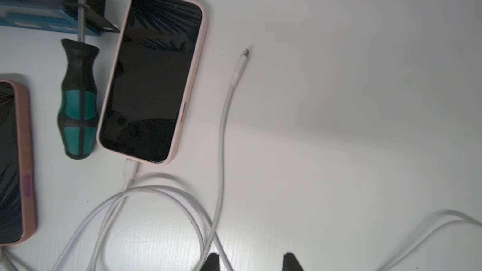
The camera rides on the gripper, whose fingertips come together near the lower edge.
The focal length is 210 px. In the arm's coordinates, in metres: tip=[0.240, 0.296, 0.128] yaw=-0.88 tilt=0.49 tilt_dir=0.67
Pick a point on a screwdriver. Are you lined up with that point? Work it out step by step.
Screwdriver: pixel (77, 115)
Going straight down, the gripper lands at: (249, 201)
Gap right in the picture ≈ -0.152 m
Gap up in the picture ≈ 0.075 m
Picture right, in the arm's axes = (cos(yaw), sin(yaw)) = (cos(-0.88), sin(-0.88)) = (0.637, -0.771)
Picture up, in the arm's axes = (-sin(yaw), cos(yaw)) = (0.771, 0.637)
Move = gap right × picture right + gap up × picture up = -0.152 × (0.637, -0.771) + 0.075 × (0.771, 0.637) = (-0.039, 0.165) m
New position = tip + move = (0.240, 0.296) + (-0.039, 0.165) = (0.201, 0.461) m
Length of the move = √((-0.039)² + 0.165²) = 0.170 m
Lined up (within 0.02 m)? 0.170 ≥ 0.02, so no
